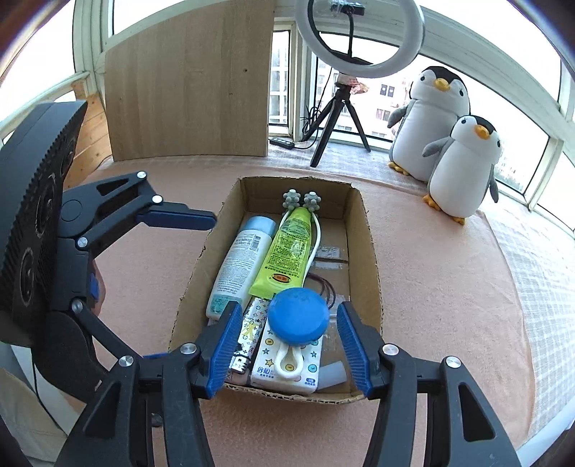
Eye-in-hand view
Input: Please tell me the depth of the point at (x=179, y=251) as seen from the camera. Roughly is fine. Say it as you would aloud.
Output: Two hundred ninety millimetres
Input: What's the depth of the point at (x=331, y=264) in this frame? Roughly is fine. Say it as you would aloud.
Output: Two hundred seventy-five millimetres
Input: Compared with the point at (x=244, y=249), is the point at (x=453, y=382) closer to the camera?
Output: Yes
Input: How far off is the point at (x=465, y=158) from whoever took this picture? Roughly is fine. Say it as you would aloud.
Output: Two hundred sixty-five millimetres
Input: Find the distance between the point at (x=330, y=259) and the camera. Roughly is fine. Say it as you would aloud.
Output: Two hundred seventy-nine millimetres
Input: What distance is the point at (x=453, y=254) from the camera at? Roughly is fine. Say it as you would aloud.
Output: Two hundred ninety-one millimetres
